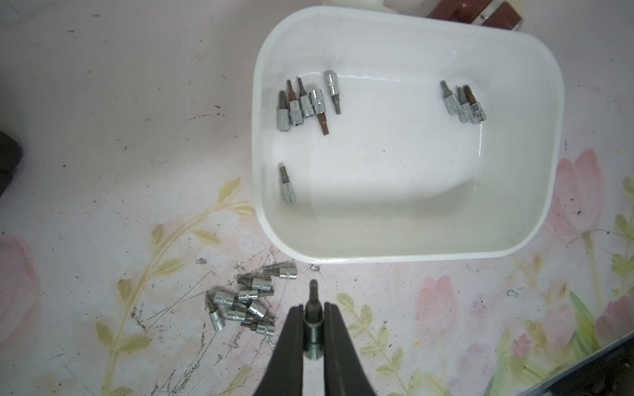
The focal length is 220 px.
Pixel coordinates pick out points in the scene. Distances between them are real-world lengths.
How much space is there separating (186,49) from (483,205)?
0.319 meters

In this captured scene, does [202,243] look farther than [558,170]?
No

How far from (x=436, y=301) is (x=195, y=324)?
26.3 centimetres

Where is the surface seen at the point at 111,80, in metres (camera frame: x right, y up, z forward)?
(-0.171, 0.090, 0.189)

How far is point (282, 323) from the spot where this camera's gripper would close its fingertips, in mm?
163

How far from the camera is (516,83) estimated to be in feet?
0.656

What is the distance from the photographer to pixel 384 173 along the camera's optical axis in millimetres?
229

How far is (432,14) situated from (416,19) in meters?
0.074

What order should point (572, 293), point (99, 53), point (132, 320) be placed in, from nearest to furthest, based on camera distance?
1. point (99, 53)
2. point (132, 320)
3. point (572, 293)

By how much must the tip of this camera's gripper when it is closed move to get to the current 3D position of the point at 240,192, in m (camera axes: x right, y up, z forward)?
(-0.069, 0.051, 0.119)

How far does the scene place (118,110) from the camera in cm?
19.2

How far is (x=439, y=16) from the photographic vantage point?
0.204 meters

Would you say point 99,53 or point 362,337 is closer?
point 99,53

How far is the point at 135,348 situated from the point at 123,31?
0.270 meters

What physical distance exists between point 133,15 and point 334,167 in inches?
8.26

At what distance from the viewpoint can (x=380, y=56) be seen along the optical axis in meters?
0.191

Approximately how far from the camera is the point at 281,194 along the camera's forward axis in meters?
0.212

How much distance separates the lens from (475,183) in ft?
0.797

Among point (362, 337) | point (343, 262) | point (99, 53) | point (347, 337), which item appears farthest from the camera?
point (362, 337)

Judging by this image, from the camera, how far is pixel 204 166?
0.678 ft

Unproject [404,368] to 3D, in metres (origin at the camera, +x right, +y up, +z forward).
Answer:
(0.108, -0.193, 0.262)

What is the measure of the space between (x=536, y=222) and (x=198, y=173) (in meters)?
0.298

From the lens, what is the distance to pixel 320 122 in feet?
0.683

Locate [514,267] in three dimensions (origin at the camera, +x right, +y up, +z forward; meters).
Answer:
(0.246, -0.085, 0.270)

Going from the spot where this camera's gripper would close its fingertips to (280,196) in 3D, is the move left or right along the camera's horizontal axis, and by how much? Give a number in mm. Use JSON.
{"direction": "left", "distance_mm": 31}

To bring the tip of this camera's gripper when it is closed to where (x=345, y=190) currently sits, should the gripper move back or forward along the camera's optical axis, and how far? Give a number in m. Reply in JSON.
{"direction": "forward", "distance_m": 0.129}

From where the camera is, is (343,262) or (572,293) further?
(572,293)
